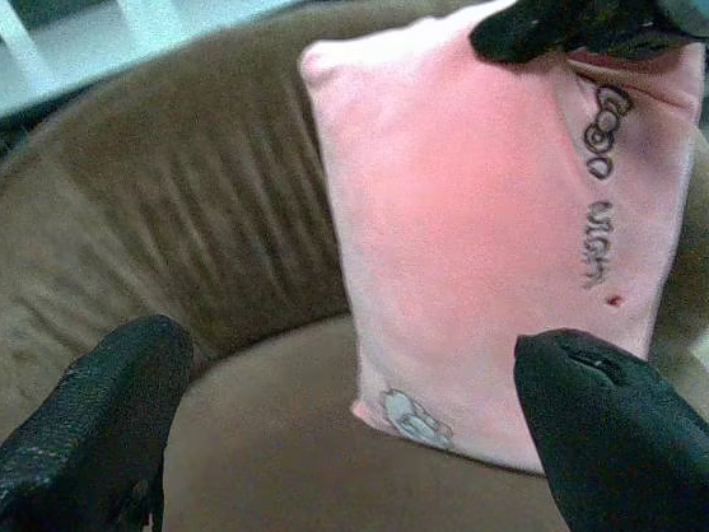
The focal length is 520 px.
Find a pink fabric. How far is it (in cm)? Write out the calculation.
Location: (477, 210)
Edge pixels: (331, 202), (670, 263)
Size in pixels = √((670 - 331)² + (263 - 202)²) = 344 px
True size ≈ 25.1 cm
Distance = focal length · true size / size in pixels = 520 · 25.1 / 344 = 37.9 cm
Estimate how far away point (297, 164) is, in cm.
63.0
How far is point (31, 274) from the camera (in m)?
0.575
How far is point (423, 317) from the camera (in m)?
0.417
